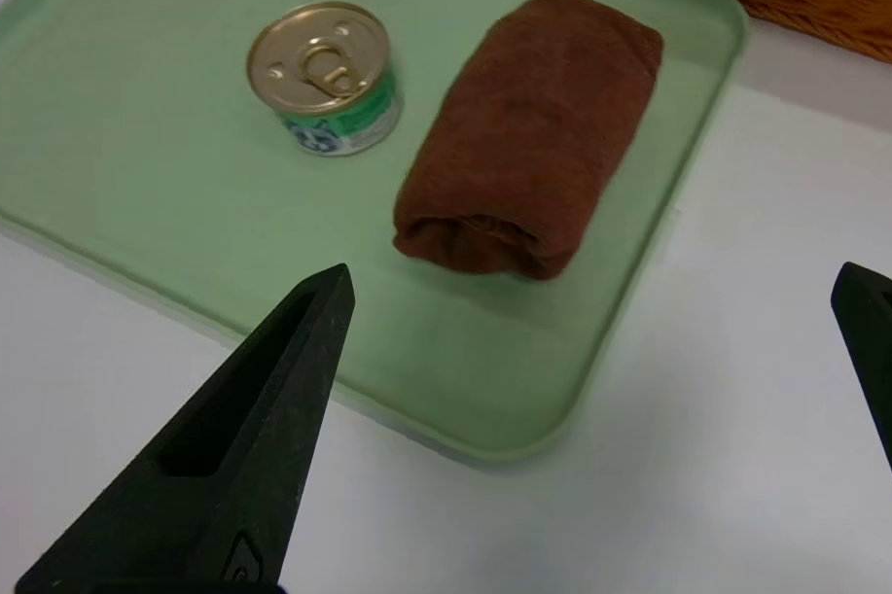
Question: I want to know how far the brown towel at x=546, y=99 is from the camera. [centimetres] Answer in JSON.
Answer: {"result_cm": 23.9}

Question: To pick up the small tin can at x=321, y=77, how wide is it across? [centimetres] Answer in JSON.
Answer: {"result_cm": 6.2}

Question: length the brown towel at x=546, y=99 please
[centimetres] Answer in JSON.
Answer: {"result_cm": 12.5}

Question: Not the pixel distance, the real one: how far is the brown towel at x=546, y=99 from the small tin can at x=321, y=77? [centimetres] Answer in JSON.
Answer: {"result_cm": 11.4}

